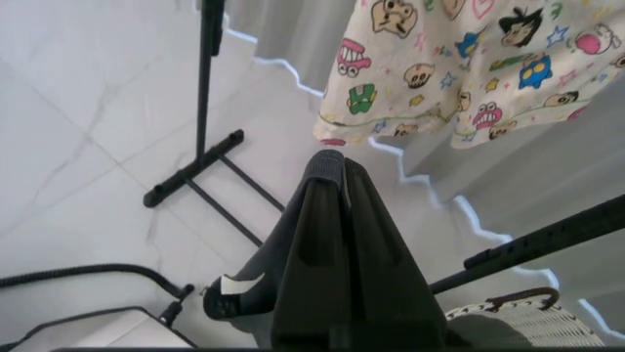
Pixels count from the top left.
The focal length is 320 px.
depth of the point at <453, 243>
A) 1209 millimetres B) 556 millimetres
A
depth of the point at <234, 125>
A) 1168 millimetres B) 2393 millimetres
A
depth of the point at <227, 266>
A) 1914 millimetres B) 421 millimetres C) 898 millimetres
C
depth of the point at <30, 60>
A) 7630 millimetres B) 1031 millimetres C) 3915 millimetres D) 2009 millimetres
B
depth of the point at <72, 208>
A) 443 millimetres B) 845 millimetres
B
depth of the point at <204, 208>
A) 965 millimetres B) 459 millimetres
A
